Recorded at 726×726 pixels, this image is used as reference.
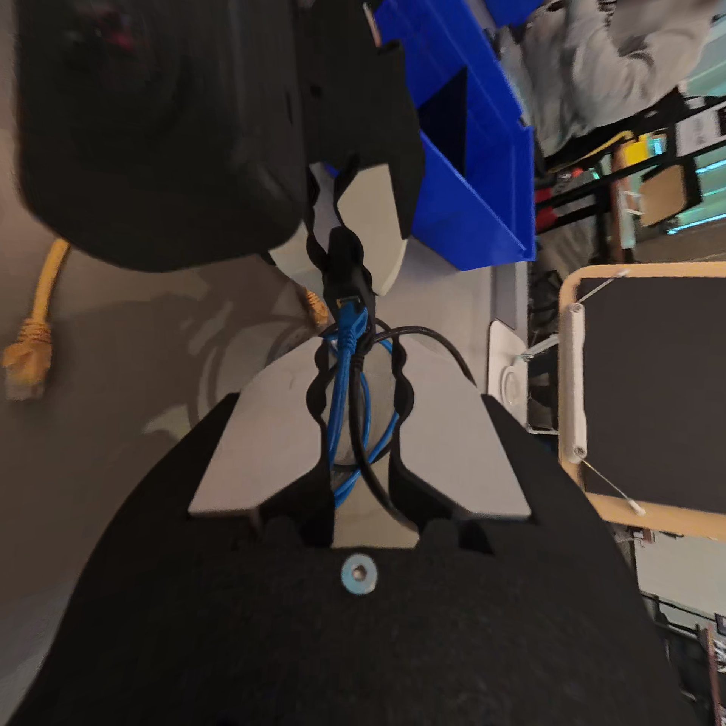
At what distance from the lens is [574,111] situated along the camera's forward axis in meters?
0.996

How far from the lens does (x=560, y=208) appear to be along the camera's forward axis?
308.9 centimetres

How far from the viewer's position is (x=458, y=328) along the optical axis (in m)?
0.460

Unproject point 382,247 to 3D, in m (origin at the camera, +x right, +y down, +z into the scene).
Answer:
(0.010, -0.060, 0.160)

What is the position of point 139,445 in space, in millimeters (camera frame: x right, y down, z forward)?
(-136, 50, 185)

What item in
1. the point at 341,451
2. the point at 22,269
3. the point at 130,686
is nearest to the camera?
the point at 130,686

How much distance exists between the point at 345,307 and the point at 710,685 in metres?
4.564

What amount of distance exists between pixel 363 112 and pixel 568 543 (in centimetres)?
13.7

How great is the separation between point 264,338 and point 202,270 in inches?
2.57

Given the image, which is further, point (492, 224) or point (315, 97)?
point (492, 224)

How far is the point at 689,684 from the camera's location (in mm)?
2742

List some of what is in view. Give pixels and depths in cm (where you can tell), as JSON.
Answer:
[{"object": "black wood-framed board", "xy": [647, 393], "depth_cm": 38.0}, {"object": "blue bin", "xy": [472, 197], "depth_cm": 30.6}, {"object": "switch", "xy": [345, 271], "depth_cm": 16.4}, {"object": "blue cord", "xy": [340, 401]}, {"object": "black cable", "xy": [356, 424]}]

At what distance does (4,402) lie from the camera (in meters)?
0.150

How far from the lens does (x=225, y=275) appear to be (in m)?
0.228

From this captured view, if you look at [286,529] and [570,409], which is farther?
[570,409]

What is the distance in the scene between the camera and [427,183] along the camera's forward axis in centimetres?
29.8

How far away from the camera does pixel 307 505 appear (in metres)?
0.071

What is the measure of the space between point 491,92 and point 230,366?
476 mm
